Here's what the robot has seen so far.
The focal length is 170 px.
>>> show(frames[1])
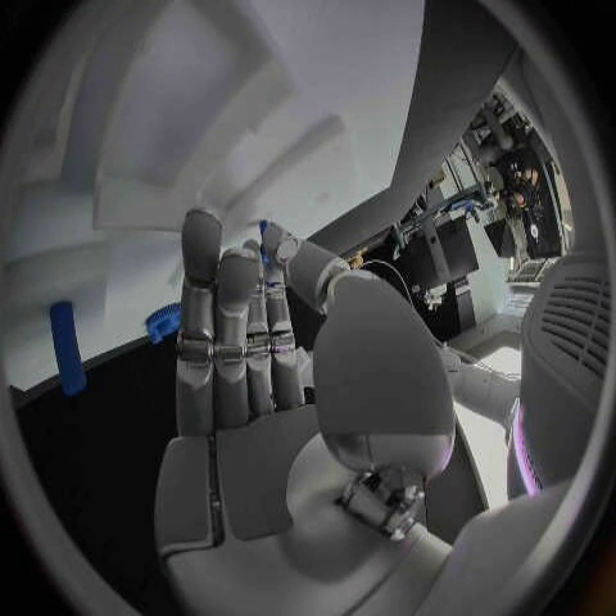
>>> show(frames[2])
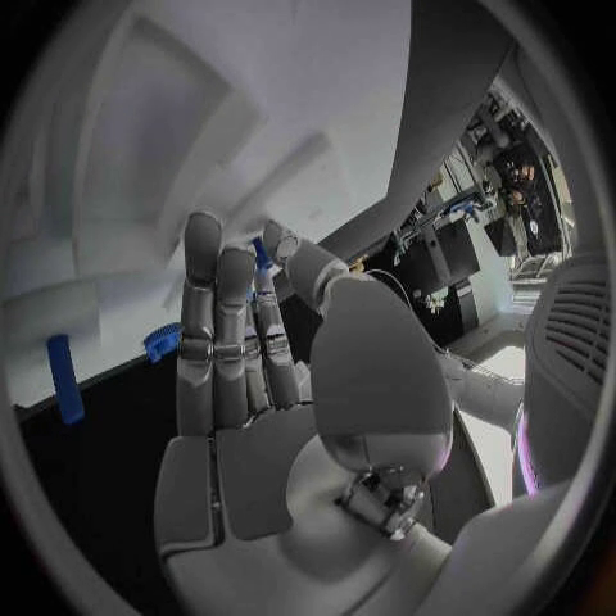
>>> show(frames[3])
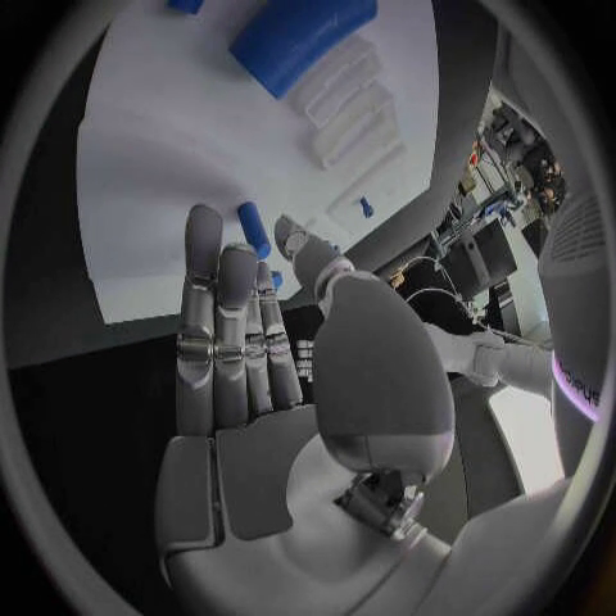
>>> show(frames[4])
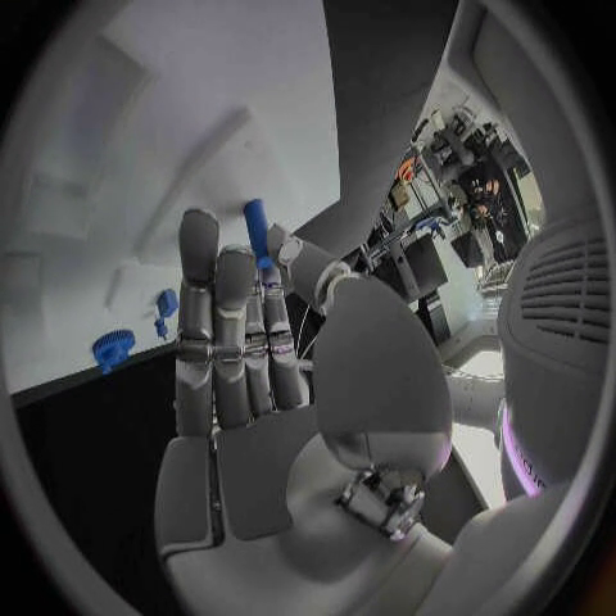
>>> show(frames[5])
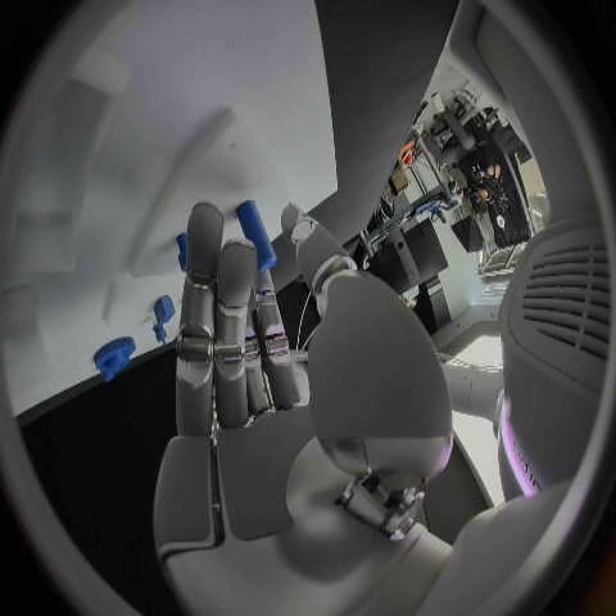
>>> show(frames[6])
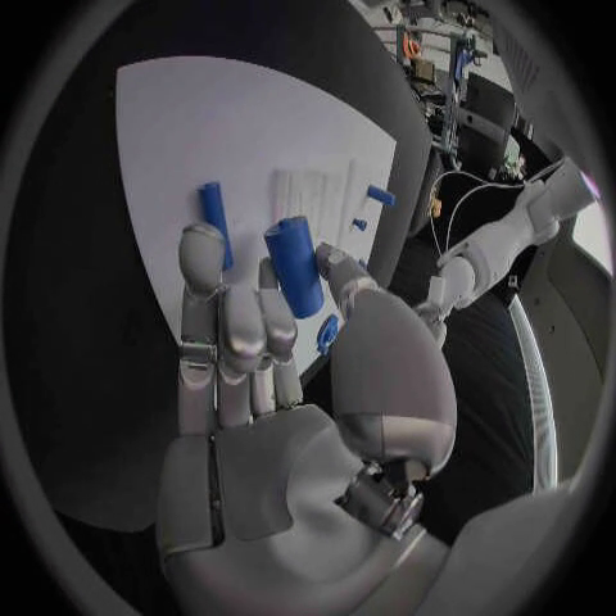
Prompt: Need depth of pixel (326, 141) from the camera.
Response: 6 inches.

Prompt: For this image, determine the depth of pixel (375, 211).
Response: 12 inches.

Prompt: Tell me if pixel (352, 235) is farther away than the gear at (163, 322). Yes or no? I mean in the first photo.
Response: Yes.

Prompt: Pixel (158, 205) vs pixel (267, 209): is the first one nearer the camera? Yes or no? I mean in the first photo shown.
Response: Yes.

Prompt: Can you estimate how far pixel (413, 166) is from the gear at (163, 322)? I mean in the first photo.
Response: 15 inches.

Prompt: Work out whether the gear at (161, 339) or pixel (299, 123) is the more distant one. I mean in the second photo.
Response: The gear at (161, 339).

